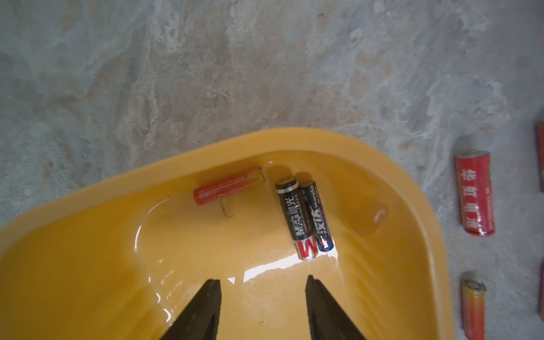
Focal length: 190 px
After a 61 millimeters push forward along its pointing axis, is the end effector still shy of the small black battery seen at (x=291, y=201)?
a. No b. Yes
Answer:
a
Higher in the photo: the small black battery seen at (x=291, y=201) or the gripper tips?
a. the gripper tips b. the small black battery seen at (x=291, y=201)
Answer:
b
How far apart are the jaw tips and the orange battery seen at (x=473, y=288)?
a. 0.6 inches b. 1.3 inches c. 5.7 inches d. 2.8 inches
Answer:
c
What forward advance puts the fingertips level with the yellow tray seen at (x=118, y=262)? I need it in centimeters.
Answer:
1.7 centimeters
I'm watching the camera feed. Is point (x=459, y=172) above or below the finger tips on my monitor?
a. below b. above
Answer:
b
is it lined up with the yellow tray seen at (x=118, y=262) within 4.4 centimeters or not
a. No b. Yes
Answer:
a
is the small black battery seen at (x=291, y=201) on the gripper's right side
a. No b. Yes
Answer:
b
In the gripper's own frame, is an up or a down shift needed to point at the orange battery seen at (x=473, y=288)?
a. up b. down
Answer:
b
